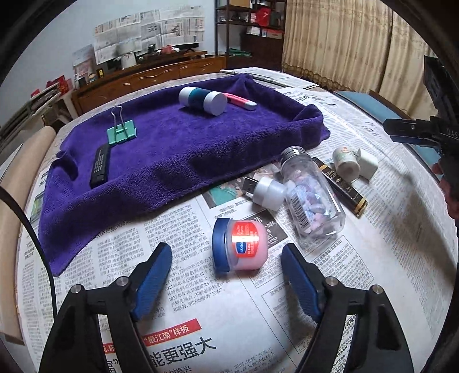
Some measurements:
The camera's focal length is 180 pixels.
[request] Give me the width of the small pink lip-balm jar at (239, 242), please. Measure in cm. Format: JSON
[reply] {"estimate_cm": 3.4}
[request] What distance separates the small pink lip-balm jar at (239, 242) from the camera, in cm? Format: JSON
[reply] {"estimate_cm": 10.4}
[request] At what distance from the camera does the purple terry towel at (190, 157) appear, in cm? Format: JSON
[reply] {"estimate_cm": 13.1}
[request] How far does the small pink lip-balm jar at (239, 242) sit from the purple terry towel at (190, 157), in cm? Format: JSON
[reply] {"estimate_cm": 7.3}
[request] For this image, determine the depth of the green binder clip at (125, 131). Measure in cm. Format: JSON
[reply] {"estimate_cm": 20.0}
